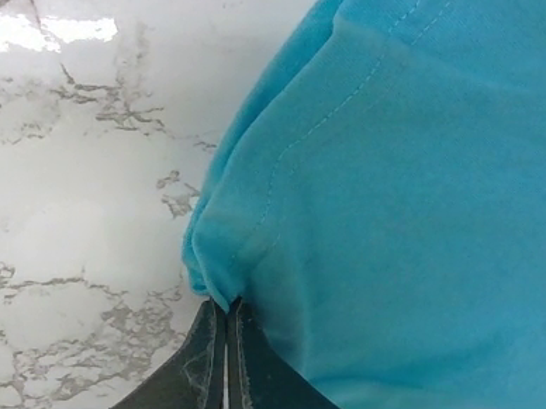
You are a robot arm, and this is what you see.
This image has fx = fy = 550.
How far from the camera would you say the spot at [137, 259] is?
(A) 8.4cm
(B) 5.0cm
(C) 14.1cm
(D) 23.8cm
C
How far is the spot at [34, 49] from me, looking through this camera?
(A) 11.5cm
(B) 5.7cm
A
Depth reading at the spot at [137, 11]?
(A) 5.7cm
(B) 11.6cm
B
What distance is the spot at [418, 309] from the camera at?
(A) 15.6cm
(B) 32.6cm
(C) 7.5cm
A
How far does the spot at [220, 243] lie from the point of view of this shot?
(A) 14.0cm
(B) 42.1cm
(C) 24.2cm
(D) 73.1cm
A
How far do you reckon the spot at [152, 153] is from the spot at [34, 49]? Report lengths in cm.
3.4cm
Estimate the real-world distance between the spot at [137, 11] and the spot at [220, 243].
(A) 22.2cm
(B) 5.8cm
(C) 14.1cm
(D) 9.0cm
B
What depth does the camera see the spot at [182, 270] at?
(A) 14.5cm
(B) 8.4cm
A
